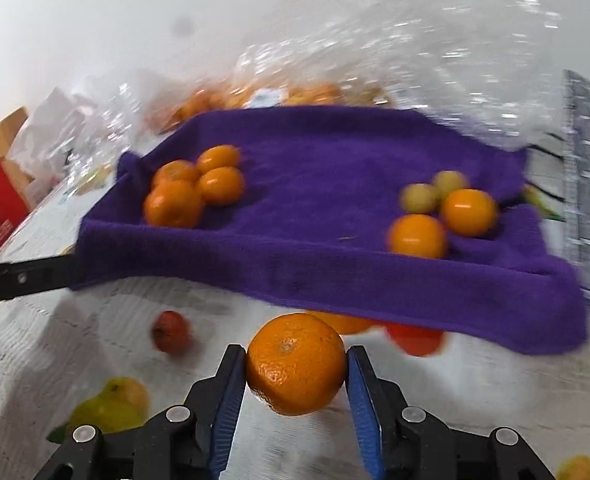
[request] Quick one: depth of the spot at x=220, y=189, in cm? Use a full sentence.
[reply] From where the picture was taken, the spot at x=220, y=189 is about 24.0 centimetres away.
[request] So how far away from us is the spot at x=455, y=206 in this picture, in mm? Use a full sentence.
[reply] The camera is separated from the spot at x=455, y=206 by 184 millimetres.
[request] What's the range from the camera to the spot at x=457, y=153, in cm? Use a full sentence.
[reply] The distance from the camera to the spot at x=457, y=153 is 25.9 centimetres.
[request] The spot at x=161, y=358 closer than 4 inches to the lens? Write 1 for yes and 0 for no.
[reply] 0
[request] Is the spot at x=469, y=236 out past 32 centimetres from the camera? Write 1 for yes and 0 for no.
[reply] 0
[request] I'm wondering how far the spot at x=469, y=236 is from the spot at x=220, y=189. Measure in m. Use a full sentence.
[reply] The distance separating the spot at x=220, y=189 and the spot at x=469, y=236 is roughly 0.182 metres.
